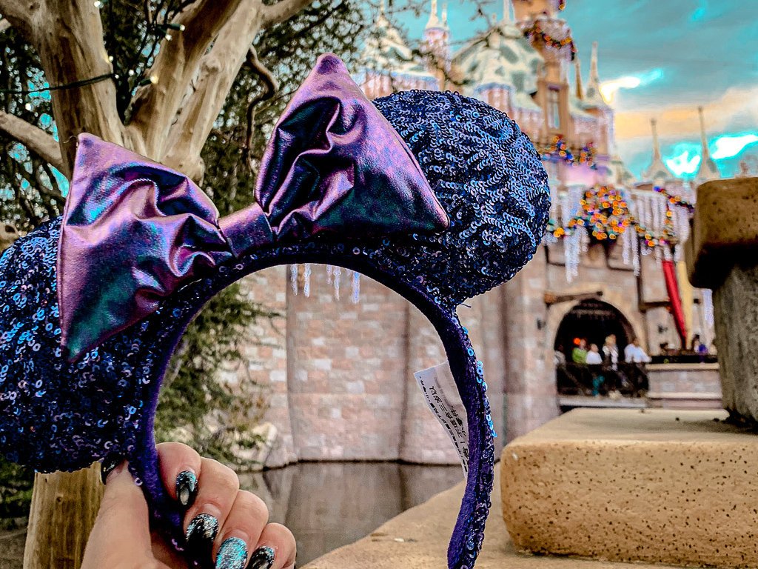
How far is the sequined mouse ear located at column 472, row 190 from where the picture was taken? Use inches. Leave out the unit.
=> 16.2
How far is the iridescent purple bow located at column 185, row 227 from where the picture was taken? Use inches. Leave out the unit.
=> 15.7
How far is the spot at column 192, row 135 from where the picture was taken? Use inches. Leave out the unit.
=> 21.8
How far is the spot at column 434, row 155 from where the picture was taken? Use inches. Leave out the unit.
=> 16.1
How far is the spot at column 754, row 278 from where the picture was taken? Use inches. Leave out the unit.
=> 20.8
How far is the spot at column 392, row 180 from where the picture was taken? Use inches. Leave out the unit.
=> 15.9
